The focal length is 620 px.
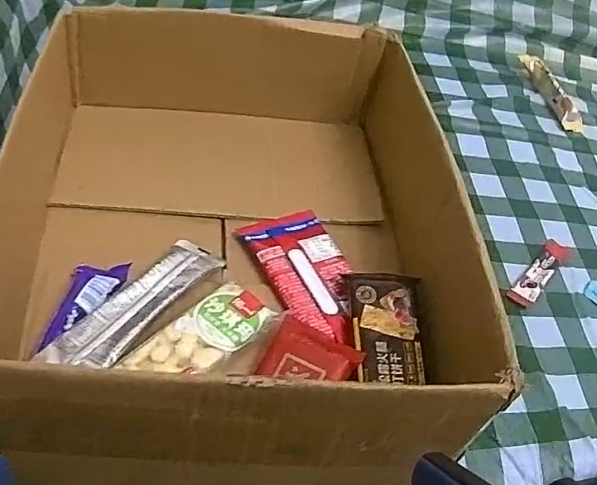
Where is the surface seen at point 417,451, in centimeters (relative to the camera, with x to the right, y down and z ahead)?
(6.7, 11.1, 31.6)

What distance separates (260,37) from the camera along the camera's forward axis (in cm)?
49.3

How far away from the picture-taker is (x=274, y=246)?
0.436m

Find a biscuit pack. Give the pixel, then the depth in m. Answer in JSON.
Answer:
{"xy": [209, 331], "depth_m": 0.356}

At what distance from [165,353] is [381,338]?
0.134 m

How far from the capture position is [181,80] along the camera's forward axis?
20.36 inches

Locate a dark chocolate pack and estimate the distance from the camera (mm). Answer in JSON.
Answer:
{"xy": [387, 331], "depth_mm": 382}

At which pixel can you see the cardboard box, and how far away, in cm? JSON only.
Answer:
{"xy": [226, 426], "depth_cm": 28.1}

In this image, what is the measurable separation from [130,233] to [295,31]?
214 millimetres

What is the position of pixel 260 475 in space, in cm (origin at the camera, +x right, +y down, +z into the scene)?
(-1.9, 12.9, 32.4)

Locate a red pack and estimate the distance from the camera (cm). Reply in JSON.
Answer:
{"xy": [296, 273], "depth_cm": 42.3}

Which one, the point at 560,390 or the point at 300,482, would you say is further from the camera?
the point at 560,390

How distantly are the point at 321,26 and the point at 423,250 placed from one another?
211mm

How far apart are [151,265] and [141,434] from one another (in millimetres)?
140

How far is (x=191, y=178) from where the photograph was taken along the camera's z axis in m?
0.484

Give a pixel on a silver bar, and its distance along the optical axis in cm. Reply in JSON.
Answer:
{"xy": [143, 294], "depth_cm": 37.5}

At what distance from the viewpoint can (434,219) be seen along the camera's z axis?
404mm

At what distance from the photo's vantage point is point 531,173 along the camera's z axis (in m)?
0.610

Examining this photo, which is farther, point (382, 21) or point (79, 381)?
point (382, 21)

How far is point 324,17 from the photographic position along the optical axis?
0.704 metres

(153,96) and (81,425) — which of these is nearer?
(81,425)

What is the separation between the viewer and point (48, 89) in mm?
421
